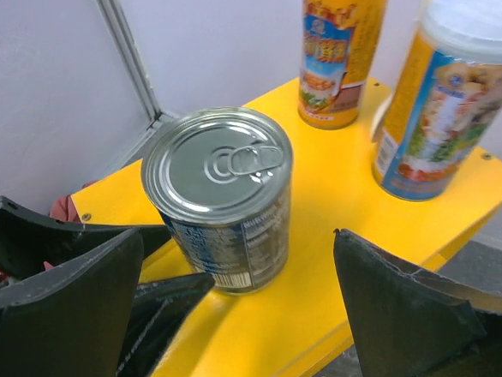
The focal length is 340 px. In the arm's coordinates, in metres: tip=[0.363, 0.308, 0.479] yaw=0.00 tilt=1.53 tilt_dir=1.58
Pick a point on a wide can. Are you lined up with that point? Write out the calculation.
Wide can: at (217, 170)
Spot straight below the gripper: (254, 320)
Error right in the picture ≈ -0.012 m
Error up in the picture ≈ 0.048 m
Picture right, in the arm's axes = (cos(yaw), sin(yaw)) = (cos(0.00), sin(0.00)) = (1.000, 0.000)
Picture up, in the arm's axes = (-sin(yaw), cos(yaw)) = (0.000, 1.000)
Move = error right × picture right + error up × picture up = -0.012 × (1.000, 0.000) + 0.048 × (0.000, 1.000) = (-0.012, 0.048) m
Target = tip + move = (0.363, 0.308) + (-0.012, 0.048) = (0.351, 0.356) m
Length of the move = √((-0.012)² + 0.048²) = 0.049 m
Lined up (within 0.02 m)? 0.049 ≥ 0.02, so no
